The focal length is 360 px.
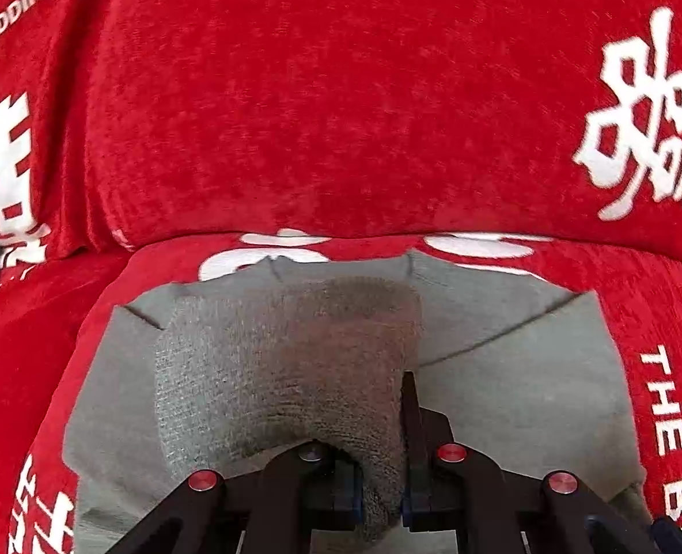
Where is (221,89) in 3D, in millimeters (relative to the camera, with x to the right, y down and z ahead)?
(-99, -148, 244)

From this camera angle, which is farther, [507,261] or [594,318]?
[507,261]

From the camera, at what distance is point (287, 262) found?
12.71 inches

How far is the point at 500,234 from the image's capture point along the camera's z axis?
32.5 cm

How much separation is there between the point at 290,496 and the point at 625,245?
39.7 centimetres

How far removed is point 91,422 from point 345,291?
0.24 metres

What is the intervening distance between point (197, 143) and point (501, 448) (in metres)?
0.33

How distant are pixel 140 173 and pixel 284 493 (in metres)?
0.34

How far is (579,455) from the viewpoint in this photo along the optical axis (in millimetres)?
168

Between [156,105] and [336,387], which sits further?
[156,105]

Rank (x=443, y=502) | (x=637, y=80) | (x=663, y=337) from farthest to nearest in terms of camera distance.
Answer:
(x=663, y=337) > (x=637, y=80) > (x=443, y=502)

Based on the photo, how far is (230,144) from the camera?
27.1 centimetres

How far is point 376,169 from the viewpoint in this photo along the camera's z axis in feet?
0.89

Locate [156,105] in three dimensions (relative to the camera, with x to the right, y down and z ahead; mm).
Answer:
(-167, -151, 259)

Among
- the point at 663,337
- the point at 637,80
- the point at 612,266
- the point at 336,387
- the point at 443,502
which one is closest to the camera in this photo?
the point at 443,502

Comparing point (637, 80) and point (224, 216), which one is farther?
point (224, 216)

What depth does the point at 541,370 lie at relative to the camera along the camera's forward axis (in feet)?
0.70

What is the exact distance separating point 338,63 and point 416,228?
0.538 feet

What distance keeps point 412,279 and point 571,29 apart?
24.4 centimetres

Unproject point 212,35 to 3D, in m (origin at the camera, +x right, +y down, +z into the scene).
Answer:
(-0.107, -0.189, 0.220)

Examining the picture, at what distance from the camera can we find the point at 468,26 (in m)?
0.19

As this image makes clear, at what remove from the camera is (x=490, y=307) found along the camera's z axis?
257 millimetres

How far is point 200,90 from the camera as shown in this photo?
24.6 cm
